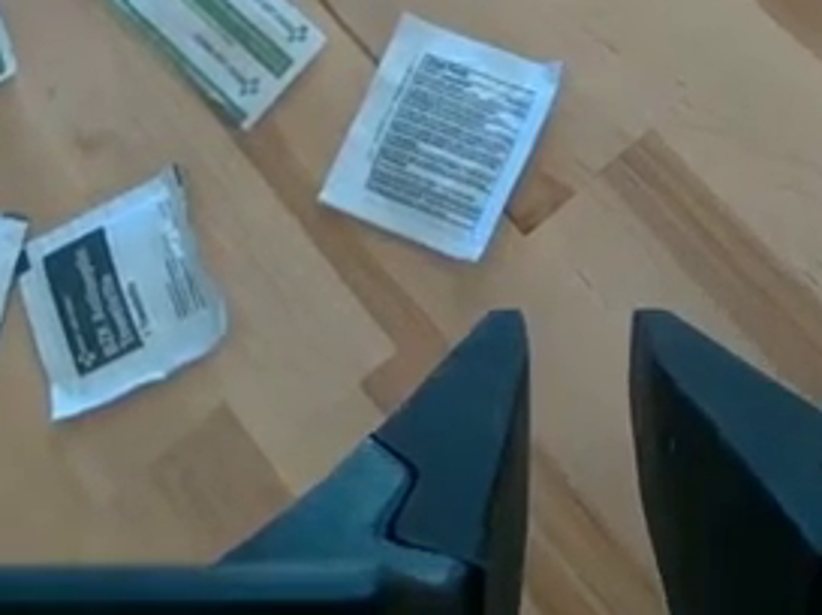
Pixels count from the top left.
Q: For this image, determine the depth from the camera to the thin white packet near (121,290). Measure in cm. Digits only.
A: 26.7
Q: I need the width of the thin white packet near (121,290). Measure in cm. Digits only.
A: 5.0
